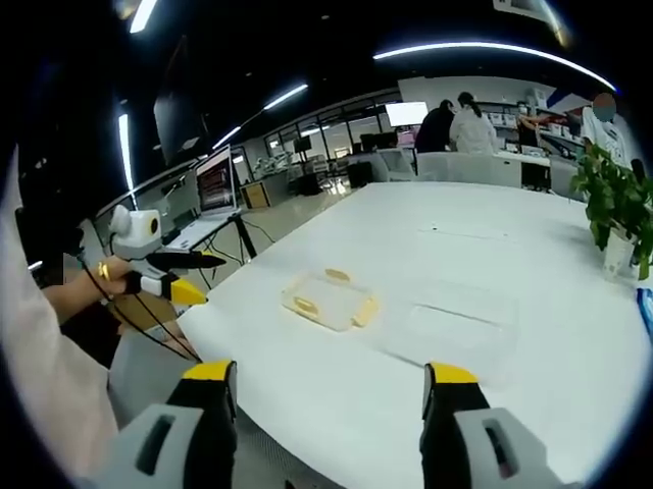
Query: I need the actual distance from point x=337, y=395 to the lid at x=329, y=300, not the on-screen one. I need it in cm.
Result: 19.3
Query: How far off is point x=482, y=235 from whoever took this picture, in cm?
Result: 44.8
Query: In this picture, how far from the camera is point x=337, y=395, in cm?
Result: 23.2
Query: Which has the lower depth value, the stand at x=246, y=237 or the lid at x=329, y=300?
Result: lid
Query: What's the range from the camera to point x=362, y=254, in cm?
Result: 51.8
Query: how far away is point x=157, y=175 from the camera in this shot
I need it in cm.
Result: 370.4
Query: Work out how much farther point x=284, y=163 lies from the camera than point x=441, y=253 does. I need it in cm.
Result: 420.0
